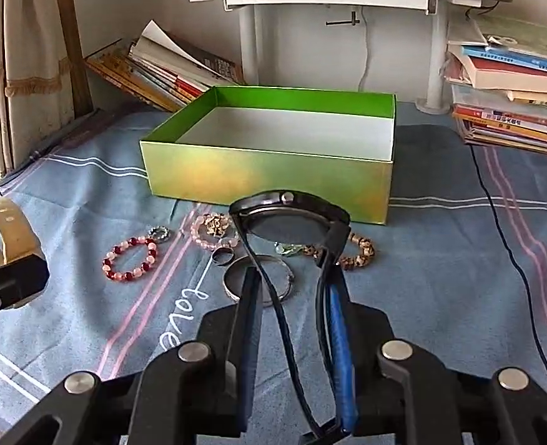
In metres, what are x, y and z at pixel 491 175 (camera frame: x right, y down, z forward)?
(0.280, -0.055, 0.435)

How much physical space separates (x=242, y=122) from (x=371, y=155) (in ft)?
0.649

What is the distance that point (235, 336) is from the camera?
0.084 m

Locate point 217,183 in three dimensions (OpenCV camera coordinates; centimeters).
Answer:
(-6.0, -4.1, 40.8)

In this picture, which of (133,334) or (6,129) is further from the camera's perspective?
(6,129)

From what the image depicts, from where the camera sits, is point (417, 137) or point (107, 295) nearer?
point (107, 295)

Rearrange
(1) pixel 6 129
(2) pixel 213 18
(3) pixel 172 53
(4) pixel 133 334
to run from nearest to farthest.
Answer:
(4) pixel 133 334, (1) pixel 6 129, (3) pixel 172 53, (2) pixel 213 18

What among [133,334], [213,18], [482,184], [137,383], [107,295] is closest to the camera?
[137,383]

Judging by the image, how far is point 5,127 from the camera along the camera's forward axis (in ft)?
1.610

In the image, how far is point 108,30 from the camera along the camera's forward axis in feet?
2.222

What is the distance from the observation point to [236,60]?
28.90 inches

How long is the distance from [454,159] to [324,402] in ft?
1.237

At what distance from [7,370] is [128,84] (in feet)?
1.833

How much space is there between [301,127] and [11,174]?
478mm

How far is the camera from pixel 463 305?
28.6 cm

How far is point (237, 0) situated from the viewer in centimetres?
40.9

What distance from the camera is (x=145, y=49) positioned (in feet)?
1.908

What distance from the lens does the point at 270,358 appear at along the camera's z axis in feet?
0.877

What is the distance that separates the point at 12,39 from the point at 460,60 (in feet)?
2.215

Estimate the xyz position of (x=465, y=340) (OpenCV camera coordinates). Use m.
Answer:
(0.144, 0.094, 0.258)

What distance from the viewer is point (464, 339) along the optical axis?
0.259 m

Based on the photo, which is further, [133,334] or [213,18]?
[213,18]

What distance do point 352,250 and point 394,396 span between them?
0.292 meters
